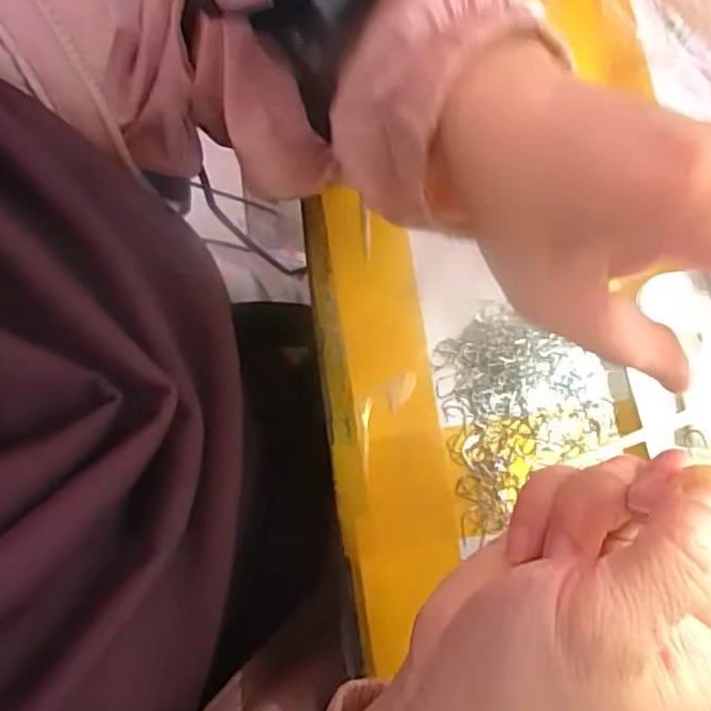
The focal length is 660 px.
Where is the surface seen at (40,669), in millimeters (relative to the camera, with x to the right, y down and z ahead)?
(-84, 84, 195)

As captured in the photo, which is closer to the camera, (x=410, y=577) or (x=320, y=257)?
(x=410, y=577)

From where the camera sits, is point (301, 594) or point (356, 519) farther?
point (301, 594)

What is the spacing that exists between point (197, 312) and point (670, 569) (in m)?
0.181

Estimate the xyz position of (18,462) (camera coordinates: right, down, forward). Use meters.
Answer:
(-0.094, 0.029, 0.200)

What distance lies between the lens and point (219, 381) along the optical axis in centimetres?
26.3

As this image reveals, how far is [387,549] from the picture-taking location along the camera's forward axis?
289mm

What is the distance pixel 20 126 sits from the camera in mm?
196

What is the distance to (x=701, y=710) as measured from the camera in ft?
0.503

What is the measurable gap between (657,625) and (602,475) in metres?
0.047

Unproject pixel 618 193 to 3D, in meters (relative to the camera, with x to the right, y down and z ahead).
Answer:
(0.060, -0.037, 0.140)

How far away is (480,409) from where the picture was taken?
30.0 centimetres

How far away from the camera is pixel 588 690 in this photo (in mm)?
150

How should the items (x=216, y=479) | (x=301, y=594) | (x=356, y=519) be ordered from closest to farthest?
(x=216, y=479) < (x=356, y=519) < (x=301, y=594)

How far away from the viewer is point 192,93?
0.903ft

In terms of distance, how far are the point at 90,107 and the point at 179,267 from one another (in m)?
0.065

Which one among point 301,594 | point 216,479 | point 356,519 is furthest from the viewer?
point 301,594

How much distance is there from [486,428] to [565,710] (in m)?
0.156

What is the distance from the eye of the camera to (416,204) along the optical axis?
8.07 inches

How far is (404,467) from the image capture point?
11.63 inches

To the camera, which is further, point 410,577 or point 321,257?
point 321,257

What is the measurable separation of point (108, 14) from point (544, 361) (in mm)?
226
